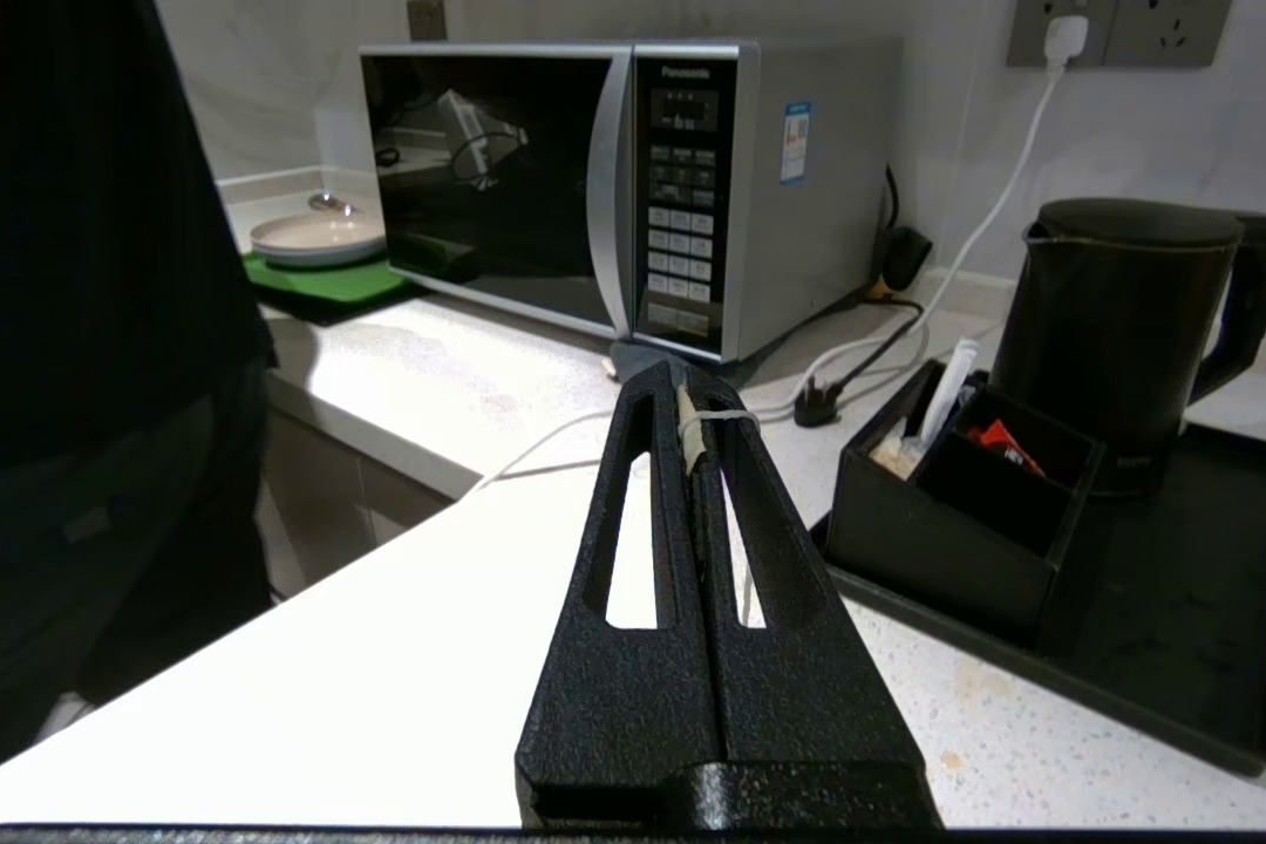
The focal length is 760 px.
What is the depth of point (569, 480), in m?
0.570
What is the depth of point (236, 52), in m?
1.322
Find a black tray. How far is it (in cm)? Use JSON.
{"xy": [1159, 646], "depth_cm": 40.8}
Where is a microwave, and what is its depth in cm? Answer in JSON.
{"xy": [628, 183], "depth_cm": 64.8}
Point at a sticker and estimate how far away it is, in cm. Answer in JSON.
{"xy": [795, 118], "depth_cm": 63.7}
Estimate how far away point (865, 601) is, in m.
0.444
